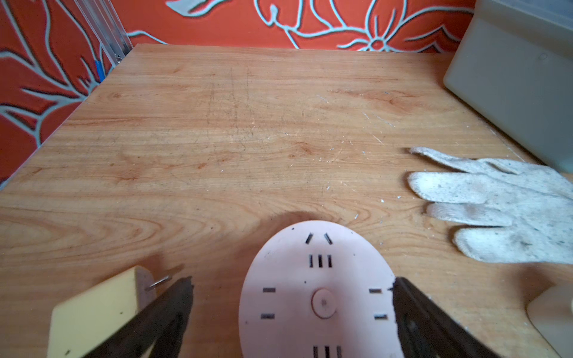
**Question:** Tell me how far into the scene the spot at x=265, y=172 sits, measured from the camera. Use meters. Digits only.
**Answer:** 0.206

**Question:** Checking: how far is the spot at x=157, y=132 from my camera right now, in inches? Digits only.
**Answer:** 9.2

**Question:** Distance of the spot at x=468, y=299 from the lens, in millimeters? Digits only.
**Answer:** 147

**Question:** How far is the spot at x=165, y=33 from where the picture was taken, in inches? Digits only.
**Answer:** 15.0

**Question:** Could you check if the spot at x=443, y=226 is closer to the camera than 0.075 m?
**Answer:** no

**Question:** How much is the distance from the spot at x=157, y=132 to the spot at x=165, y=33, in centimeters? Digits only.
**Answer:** 26.5

